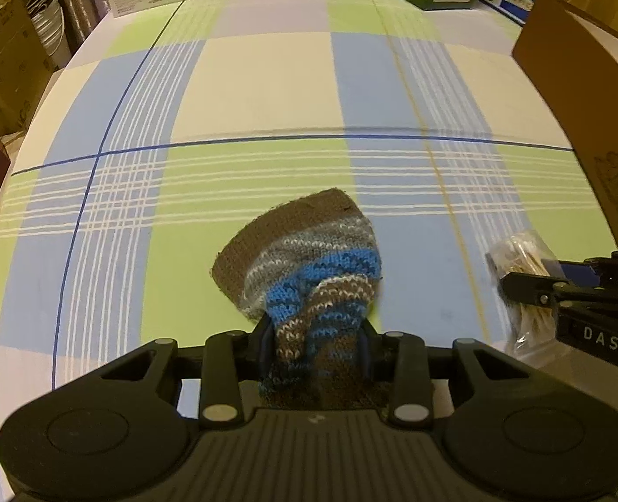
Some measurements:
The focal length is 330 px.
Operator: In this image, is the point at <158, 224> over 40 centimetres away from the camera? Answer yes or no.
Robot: no
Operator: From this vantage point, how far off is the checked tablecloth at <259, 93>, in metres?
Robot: Approximately 0.267 metres.
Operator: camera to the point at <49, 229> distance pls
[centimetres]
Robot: Maybe 20.7 centimetres.
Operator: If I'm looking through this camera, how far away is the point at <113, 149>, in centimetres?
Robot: The camera is 24.0 centimetres from the point at <113, 149>.
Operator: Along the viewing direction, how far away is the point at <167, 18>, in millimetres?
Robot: The depth is 334 millimetres.
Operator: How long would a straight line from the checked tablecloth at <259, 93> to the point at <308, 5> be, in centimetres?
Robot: They're about 20.7 centimetres apart.
